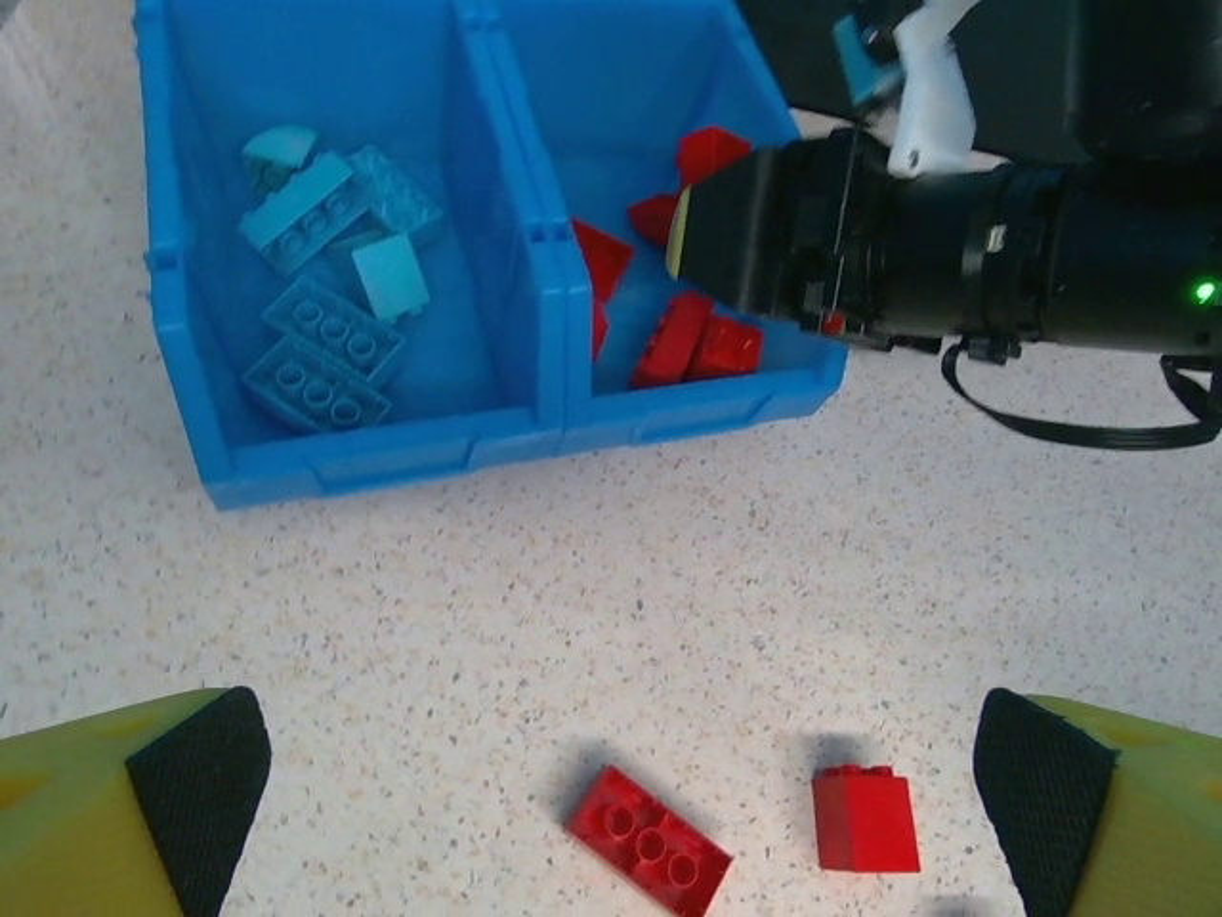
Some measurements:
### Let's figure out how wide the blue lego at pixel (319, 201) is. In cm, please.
About 3.5 cm.

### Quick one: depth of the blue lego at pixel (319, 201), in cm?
The camera is 39.3 cm from the blue lego at pixel (319, 201).

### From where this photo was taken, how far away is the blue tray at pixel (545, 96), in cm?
Around 44.4 cm.

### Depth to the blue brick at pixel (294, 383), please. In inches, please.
Approximately 14.2 in.

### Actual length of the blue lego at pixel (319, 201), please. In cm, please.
I'd guess 6.3 cm.

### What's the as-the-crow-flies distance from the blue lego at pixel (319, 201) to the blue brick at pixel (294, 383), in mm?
Roughly 105 mm.

